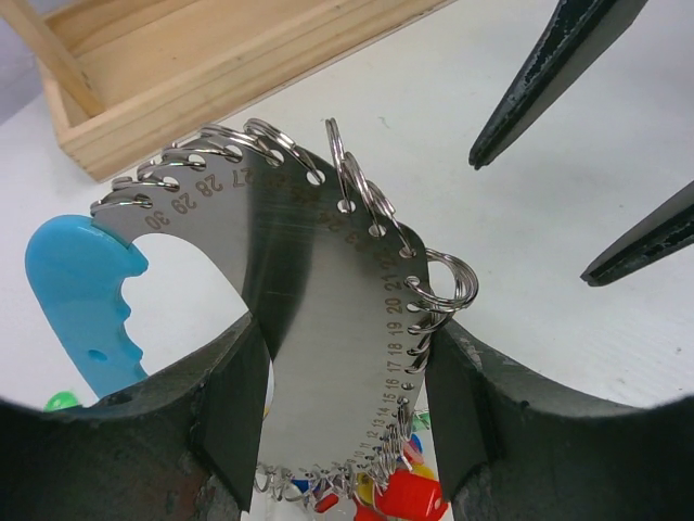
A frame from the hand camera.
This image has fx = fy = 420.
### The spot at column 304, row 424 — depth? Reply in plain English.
15.3 centimeters, roughly.

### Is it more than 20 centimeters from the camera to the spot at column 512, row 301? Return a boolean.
true

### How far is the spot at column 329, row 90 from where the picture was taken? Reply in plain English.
About 40.6 centimeters from the camera.

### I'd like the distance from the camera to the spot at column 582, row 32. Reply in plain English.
9.5 centimeters.

